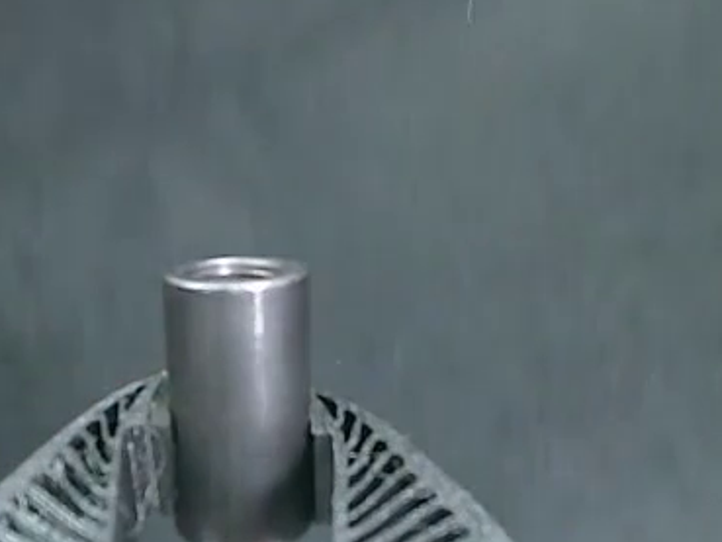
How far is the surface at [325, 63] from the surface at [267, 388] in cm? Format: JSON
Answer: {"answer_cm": 14.8}
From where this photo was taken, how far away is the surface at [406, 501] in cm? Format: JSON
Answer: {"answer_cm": 10.5}
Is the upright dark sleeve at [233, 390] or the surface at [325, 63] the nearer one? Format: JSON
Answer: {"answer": "upright dark sleeve at [233, 390]"}
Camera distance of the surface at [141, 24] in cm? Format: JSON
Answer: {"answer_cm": 24.7}
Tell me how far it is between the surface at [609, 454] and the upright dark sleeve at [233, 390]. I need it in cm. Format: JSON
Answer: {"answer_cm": 11.4}
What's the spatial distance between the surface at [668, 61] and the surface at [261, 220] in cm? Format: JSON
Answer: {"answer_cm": 12.1}
